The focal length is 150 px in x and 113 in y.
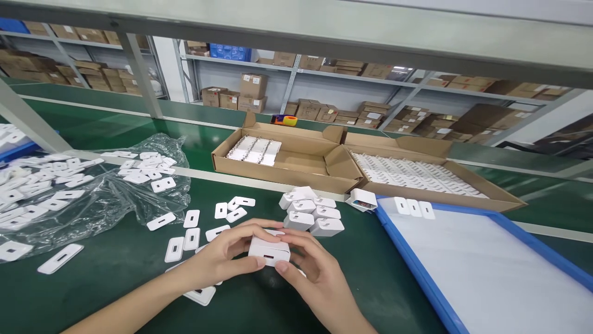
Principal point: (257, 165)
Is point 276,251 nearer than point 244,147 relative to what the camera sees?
Yes

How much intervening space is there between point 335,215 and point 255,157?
0.299m

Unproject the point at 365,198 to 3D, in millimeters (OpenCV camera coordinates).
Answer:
(264, 108, 377)

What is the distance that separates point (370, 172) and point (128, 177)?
0.715 m

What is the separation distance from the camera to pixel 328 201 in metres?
0.347

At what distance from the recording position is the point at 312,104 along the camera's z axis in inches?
112.32

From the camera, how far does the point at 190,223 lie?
1.048ft

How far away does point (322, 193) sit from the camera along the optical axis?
1.435 feet

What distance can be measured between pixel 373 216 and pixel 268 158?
34.2 cm

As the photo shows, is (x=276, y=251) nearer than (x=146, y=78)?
Yes

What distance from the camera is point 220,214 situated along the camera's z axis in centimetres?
34.4

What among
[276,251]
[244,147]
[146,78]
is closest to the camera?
[276,251]

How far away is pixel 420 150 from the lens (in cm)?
69.0

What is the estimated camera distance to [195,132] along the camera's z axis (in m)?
5.161

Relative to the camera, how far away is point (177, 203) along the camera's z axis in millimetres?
361

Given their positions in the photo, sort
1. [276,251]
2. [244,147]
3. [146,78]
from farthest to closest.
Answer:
[146,78]
[244,147]
[276,251]

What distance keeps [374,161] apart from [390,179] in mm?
112

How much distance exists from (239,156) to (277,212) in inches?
9.43

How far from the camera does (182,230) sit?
1.003ft

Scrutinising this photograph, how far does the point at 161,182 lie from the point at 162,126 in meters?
0.651

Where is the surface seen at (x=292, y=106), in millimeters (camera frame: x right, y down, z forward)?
(642, -1427, 2836)

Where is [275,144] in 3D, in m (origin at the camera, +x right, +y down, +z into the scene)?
(0.067, -0.105, 0.588)
